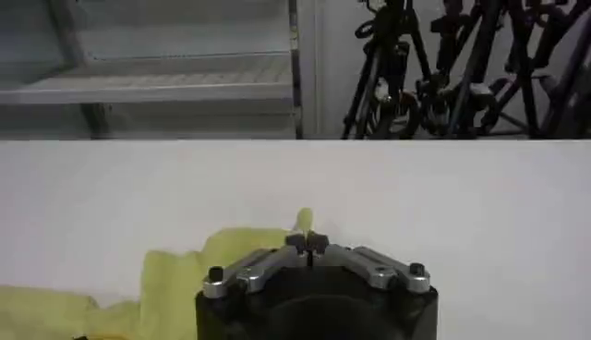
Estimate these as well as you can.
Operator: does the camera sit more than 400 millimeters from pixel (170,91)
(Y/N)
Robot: Y.
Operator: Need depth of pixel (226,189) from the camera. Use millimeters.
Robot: About 296 millimeters.
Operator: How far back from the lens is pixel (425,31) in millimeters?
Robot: About 1075 millimeters.
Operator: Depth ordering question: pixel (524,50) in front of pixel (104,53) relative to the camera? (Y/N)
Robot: Y.
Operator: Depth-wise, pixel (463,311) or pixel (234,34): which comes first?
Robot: Pixel (463,311).
